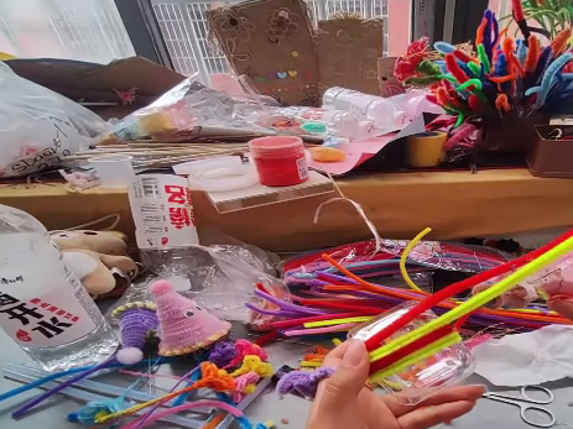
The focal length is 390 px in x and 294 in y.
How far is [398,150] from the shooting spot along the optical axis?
21.84 inches

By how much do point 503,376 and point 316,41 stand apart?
1.024 metres

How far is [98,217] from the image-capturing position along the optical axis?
22.78 inches

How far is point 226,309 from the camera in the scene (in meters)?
0.407

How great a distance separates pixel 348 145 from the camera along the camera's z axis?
668mm

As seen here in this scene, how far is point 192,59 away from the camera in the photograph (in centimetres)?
111.4

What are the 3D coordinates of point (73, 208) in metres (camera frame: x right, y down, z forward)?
(-0.256, -0.003, 0.574)

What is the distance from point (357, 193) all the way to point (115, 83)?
24.63 inches

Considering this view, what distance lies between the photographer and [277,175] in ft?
1.515

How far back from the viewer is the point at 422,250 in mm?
460

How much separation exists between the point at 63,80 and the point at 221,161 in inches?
21.56

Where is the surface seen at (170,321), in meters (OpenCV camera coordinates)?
(-0.101, 0.128, 0.366)

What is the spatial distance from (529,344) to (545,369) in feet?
0.111

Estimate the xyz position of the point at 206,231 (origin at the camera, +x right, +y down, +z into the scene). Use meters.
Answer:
(-0.097, 0.031, 0.538)

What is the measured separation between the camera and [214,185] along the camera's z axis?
0.484 metres

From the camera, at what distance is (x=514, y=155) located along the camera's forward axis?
585 millimetres
